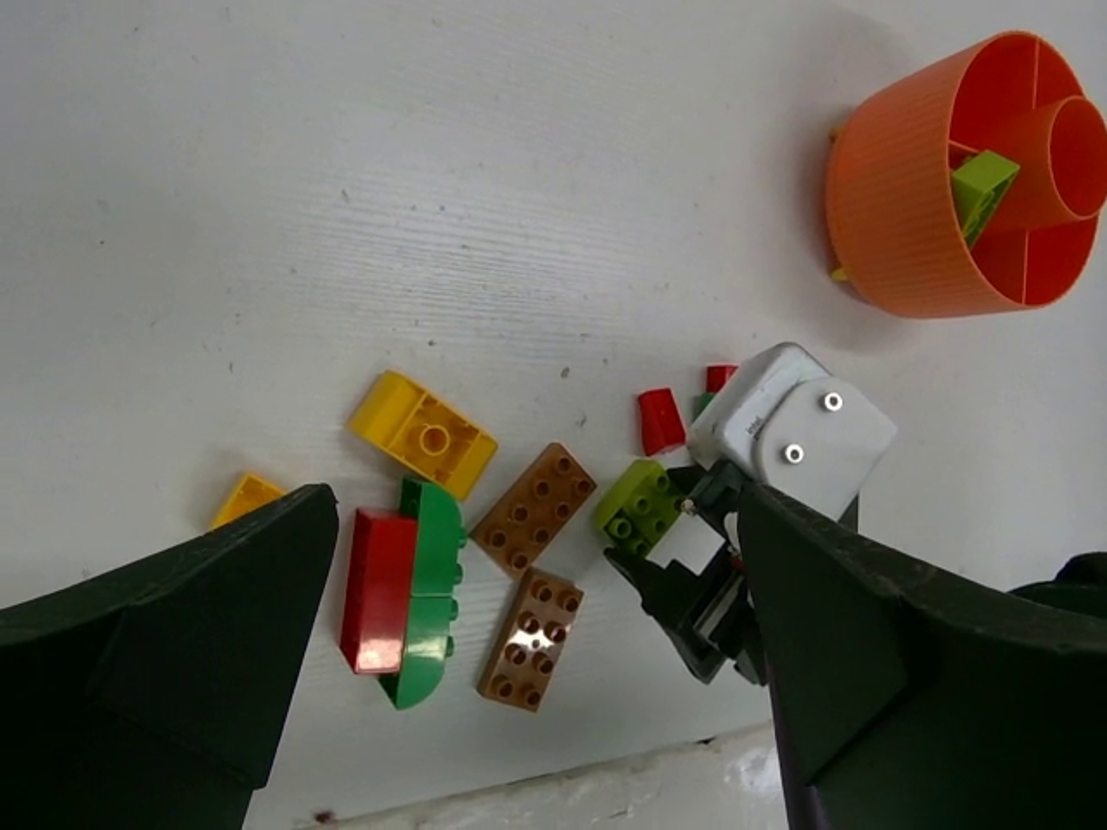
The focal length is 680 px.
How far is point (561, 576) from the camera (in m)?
0.347
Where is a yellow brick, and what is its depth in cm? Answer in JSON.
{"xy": [402, 419], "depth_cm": 28.8}
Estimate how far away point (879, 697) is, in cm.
8.4
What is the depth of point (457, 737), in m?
0.323
